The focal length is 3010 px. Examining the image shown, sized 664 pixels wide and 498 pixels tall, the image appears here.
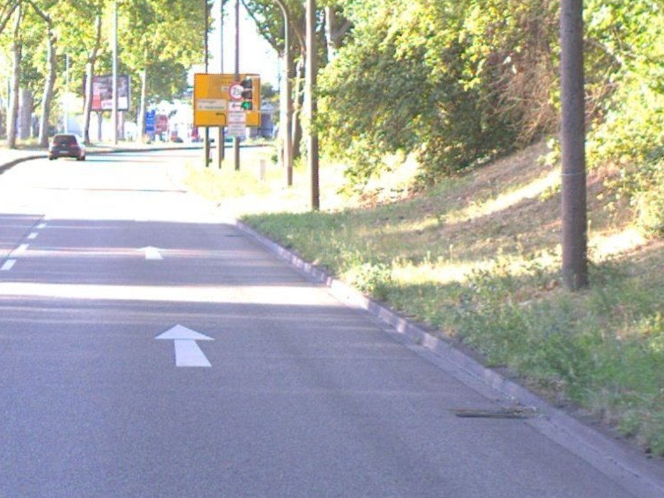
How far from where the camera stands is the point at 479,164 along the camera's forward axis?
58.8 m

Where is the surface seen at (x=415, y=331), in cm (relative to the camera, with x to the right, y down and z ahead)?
(70, 69, 2554)

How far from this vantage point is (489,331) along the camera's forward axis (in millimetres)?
22854

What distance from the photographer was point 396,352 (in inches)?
896

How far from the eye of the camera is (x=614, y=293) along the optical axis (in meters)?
25.4

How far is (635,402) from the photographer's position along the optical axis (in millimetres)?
16487

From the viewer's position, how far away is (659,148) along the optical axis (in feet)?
111

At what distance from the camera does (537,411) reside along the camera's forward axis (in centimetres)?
1772

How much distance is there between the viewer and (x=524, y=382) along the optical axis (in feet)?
64.6

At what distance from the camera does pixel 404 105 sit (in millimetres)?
58161
